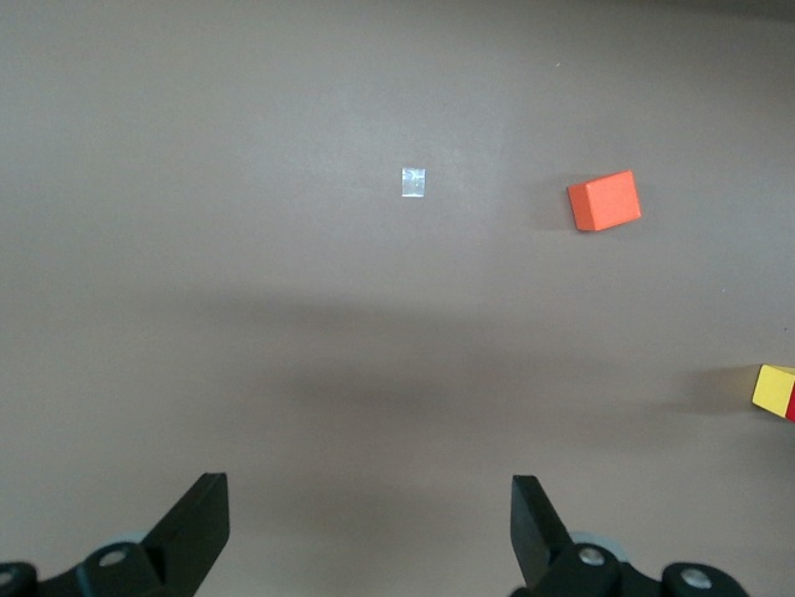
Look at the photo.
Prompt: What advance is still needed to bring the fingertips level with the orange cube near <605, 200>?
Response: About 32.9cm along the axis.

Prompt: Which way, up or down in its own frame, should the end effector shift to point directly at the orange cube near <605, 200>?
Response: You'd move up.

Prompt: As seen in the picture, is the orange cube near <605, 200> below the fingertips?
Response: No.

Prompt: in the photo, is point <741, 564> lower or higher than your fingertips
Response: In the photo, point <741, 564> appears lower than the fingertips.

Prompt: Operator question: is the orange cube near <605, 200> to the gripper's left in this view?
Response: no

